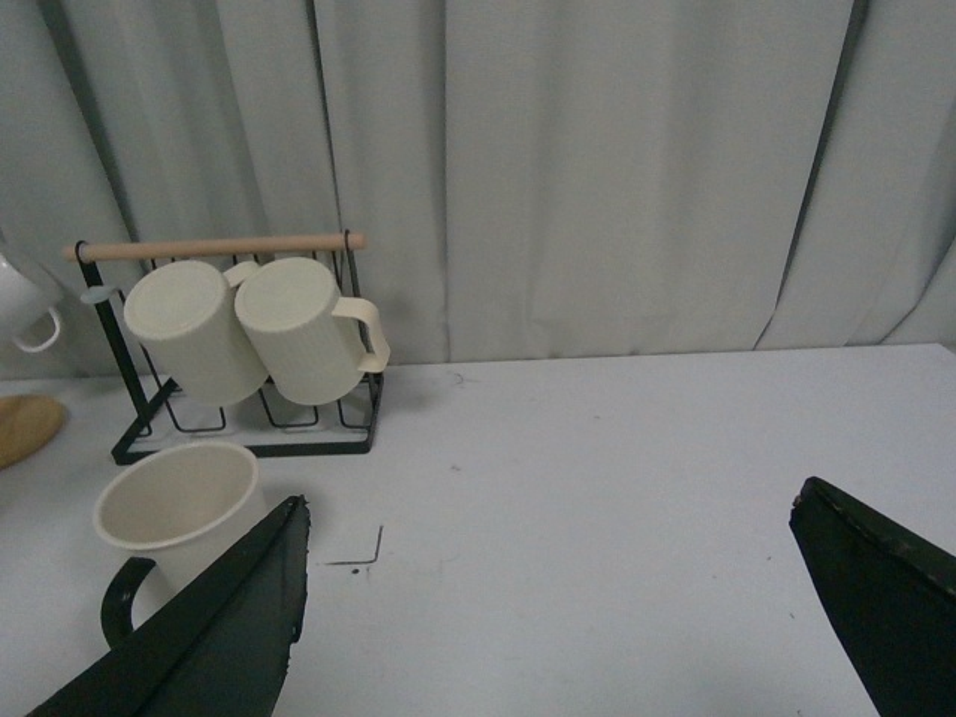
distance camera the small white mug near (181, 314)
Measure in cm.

42.2

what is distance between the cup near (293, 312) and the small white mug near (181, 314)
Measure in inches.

3.2

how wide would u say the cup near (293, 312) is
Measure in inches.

3.2

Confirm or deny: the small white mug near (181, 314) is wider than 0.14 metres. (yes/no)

No

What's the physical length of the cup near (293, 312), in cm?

11.8

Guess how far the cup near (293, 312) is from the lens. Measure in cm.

42.2

